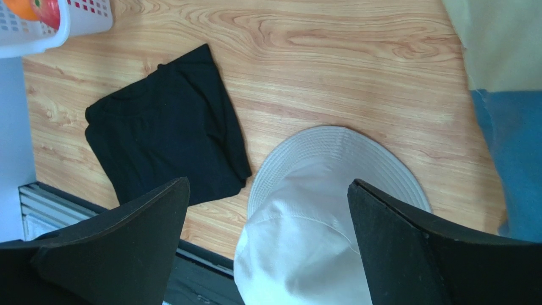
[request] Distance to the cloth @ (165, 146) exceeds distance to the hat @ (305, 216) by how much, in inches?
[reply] 7.7
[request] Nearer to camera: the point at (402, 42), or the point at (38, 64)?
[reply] point at (402, 42)
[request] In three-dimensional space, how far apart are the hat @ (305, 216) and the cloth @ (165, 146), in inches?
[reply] 11.3
